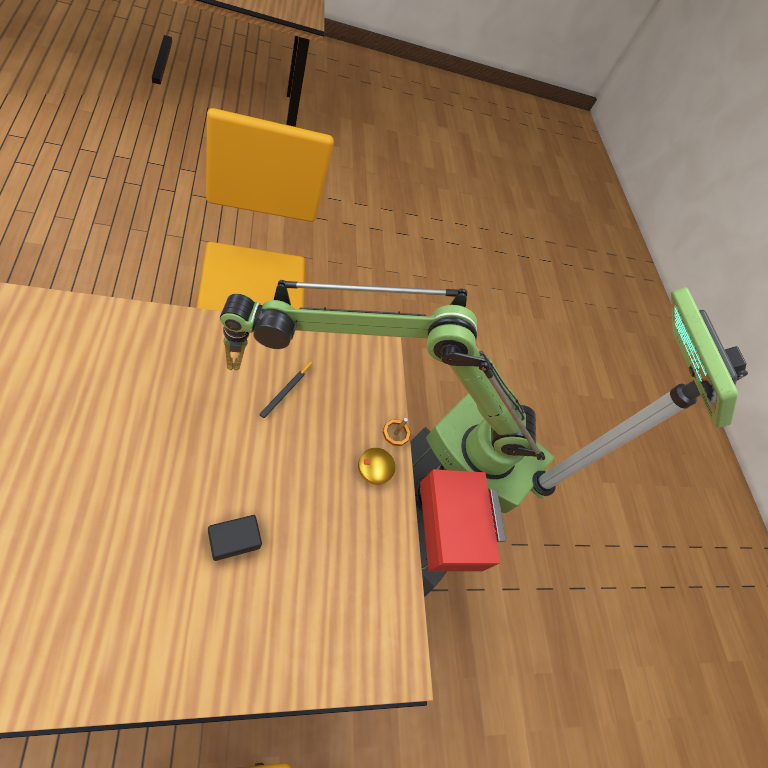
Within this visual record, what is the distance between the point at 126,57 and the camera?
11.507ft

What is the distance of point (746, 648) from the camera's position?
2.616 m

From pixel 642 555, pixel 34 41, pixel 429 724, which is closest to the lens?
pixel 429 724

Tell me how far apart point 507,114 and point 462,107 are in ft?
1.482

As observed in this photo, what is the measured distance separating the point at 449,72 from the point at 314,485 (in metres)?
4.446

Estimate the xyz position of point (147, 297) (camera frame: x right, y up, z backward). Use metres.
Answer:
(-1.194, 0.437, -2.632)

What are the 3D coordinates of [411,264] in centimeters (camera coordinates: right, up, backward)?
(17.4, 75.7, -330.2)

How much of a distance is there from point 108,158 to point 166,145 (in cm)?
35.7

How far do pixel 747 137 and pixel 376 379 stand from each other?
10.783ft

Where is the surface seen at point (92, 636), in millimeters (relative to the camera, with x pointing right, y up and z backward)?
(-698, -605, -1249)

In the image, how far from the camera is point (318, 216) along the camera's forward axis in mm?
3277

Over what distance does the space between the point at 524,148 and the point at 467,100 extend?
0.672m

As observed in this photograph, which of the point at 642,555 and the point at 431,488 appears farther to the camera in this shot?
the point at 642,555

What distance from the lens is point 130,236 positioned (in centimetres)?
278.8

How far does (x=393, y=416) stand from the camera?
1.801 meters

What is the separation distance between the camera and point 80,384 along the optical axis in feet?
5.064

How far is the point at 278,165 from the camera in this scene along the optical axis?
1.942 metres

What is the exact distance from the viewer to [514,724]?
2.130 m

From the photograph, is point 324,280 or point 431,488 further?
point 324,280

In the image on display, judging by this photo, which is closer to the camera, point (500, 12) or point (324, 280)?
point (324, 280)

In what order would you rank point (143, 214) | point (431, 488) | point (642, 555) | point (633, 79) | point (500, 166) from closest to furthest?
point (431, 488) < point (642, 555) < point (143, 214) < point (500, 166) < point (633, 79)

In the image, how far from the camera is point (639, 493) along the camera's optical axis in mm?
2912

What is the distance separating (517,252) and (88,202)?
267.7cm
